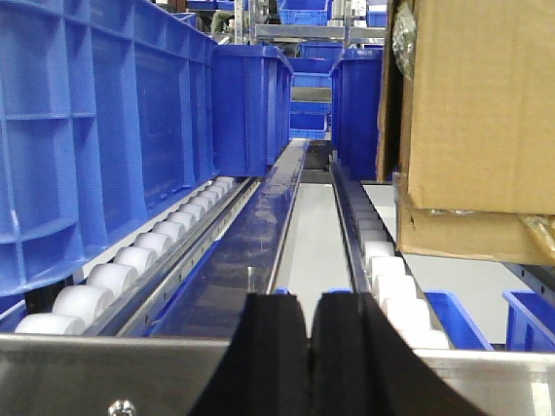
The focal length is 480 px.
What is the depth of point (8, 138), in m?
0.212
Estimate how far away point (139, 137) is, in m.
0.333
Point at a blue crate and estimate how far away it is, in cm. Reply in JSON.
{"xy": [89, 169], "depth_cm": 27.2}
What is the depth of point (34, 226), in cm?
23.1
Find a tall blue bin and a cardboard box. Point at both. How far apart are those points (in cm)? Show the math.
Tall blue bin: pixel (251, 74), depth ≈ 61.1 cm
Cardboard box: pixel (506, 131), depth ≈ 29.7 cm
Gap across the image ≈ 22.7 cm
Depth gap = 61.1 - 29.7 = 31.4 cm
Total distance = √(gap across the image² + depth gap²) = √(22.7² + 31.4²) = 38.7 cm
